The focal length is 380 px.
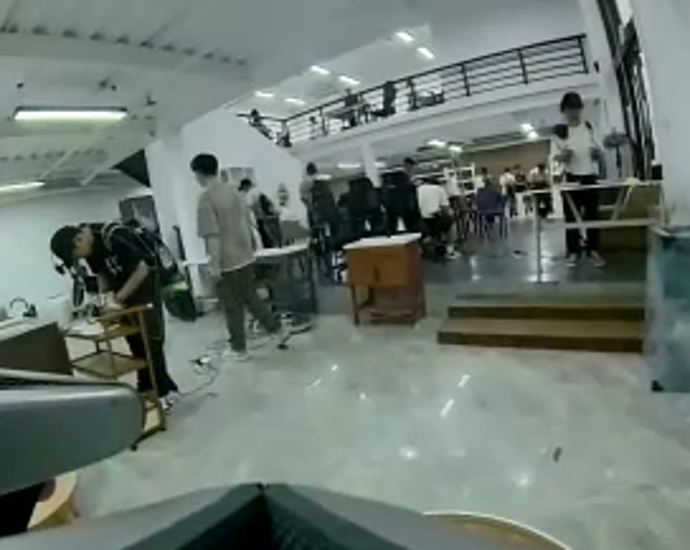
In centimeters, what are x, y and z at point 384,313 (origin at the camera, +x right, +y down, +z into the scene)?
(36.0, 34.5, 349.4)

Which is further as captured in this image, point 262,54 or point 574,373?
point 262,54

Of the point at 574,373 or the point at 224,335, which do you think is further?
the point at 224,335

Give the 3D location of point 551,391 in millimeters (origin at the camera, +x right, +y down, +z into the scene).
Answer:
(1124, 609, 1946)

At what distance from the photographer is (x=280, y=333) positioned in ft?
11.589

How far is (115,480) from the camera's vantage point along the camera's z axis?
1.501m

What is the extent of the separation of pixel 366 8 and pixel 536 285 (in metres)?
2.735

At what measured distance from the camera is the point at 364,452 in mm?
1671

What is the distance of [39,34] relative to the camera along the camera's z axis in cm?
191.3

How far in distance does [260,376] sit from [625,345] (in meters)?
2.431

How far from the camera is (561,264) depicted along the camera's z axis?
3.449 metres

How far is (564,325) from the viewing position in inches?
100.34

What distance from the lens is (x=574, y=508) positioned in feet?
3.797

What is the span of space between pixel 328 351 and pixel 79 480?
6.396 feet

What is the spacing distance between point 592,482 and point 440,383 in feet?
3.479

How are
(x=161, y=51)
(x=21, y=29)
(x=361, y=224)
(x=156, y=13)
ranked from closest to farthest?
(x=21, y=29) → (x=156, y=13) → (x=161, y=51) → (x=361, y=224)

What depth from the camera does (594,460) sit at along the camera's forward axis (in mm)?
1374

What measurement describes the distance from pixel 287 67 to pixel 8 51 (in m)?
2.606

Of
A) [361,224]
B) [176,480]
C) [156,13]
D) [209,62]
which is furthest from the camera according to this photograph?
[361,224]

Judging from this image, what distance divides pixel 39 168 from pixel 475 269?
216.82 inches

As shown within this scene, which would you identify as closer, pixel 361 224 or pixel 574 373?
pixel 574 373

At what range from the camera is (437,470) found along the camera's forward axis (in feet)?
4.894

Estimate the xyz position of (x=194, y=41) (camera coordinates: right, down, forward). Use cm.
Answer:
(-125.4, -208.6, 290.4)
